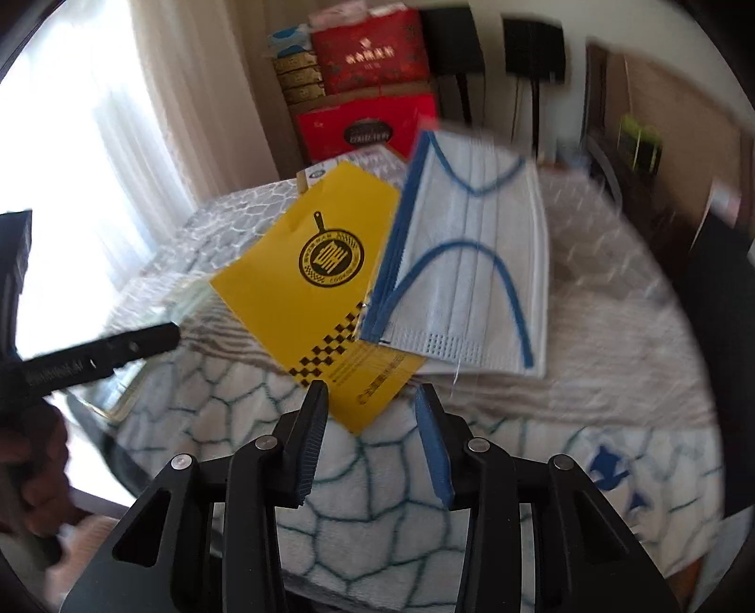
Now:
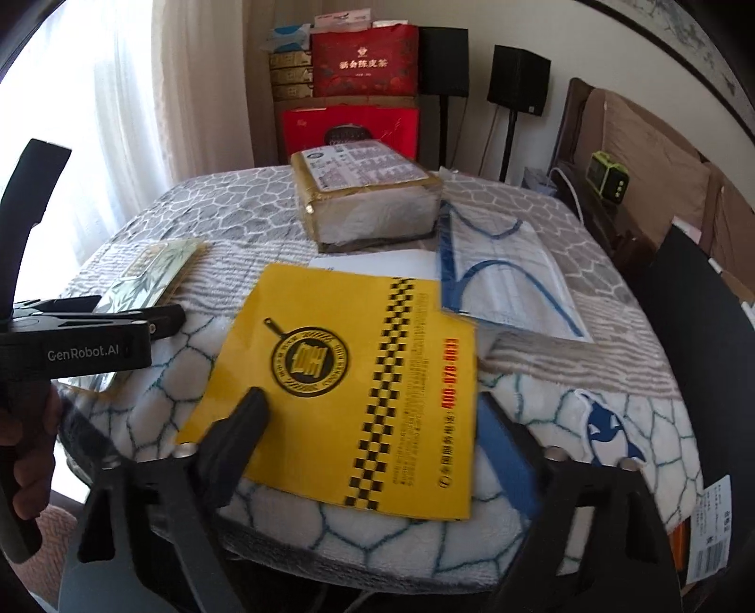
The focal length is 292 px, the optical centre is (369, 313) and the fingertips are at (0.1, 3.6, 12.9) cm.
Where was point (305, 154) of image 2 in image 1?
[307, 173]
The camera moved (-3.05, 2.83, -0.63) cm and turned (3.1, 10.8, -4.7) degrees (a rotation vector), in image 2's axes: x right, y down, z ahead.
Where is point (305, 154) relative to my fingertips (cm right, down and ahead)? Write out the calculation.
In image 1: (307, 173)
Lens distortion: too large to triangulate
Depth ≈ 23.9 cm
Right of the camera ≈ -6.0 cm
Down from the camera ≈ -14.9 cm
Offset = (right, down, depth) − fingertips = (-6.0, -14.9, 23.9) − (0.1, 3.6, 12.9) = (-6.1, -18.5, 11.0) cm
Is that point where the fingertips would close? no
